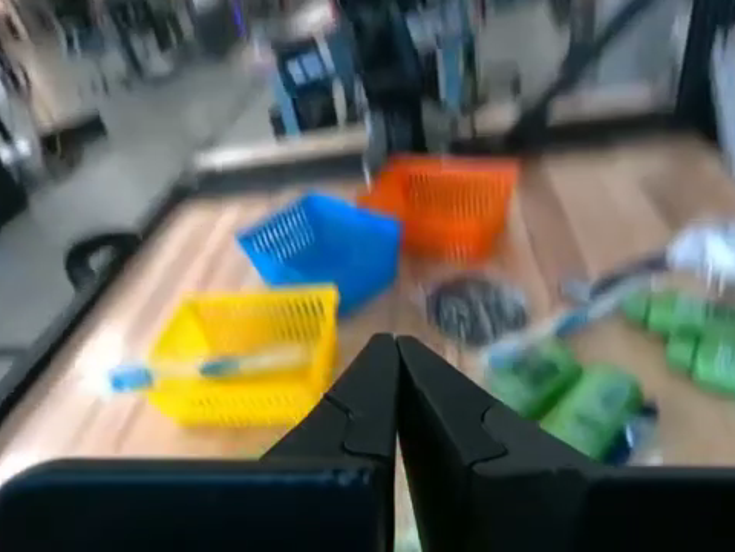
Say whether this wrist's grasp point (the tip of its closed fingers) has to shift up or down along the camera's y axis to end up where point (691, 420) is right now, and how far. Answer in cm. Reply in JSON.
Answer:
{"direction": "down", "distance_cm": 7.7}

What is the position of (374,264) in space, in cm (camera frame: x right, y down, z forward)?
(0.6, -1.1, 48.5)

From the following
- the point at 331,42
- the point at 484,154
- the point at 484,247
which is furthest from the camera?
the point at 484,154

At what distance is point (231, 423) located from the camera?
0.396 m

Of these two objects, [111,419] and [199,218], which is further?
[199,218]

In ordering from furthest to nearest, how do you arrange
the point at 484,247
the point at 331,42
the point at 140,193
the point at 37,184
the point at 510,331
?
the point at 37,184
the point at 140,193
the point at 484,247
the point at 331,42
the point at 510,331

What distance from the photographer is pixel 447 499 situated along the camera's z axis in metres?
0.067

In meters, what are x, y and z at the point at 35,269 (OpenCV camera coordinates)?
(-1.871, -0.039, 2.706)

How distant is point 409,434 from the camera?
86 mm

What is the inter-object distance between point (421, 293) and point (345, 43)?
249 mm

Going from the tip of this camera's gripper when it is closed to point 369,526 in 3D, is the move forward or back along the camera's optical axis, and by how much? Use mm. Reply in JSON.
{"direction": "back", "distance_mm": 74}

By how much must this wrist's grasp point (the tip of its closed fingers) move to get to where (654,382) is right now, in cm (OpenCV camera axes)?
(20.3, 5.8, 25.7)

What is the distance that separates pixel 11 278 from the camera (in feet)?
8.772

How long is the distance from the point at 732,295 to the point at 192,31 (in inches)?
217.03

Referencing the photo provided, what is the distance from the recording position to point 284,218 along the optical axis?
0.566 meters

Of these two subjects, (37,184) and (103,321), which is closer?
(103,321)

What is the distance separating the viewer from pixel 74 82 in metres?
4.626

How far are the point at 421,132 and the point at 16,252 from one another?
3185mm

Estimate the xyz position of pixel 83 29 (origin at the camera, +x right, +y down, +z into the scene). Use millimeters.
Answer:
(-2672, -2313, 4538)

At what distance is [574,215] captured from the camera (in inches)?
22.04

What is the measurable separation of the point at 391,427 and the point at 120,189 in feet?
12.684

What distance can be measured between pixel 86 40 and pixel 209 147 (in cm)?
209.1

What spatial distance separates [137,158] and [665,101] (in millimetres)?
3969

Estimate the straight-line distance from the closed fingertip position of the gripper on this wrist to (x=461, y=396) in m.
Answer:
0.036

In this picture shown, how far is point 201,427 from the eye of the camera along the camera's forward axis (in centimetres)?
40.5

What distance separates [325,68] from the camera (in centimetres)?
49.5

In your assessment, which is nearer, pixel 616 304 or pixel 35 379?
pixel 616 304
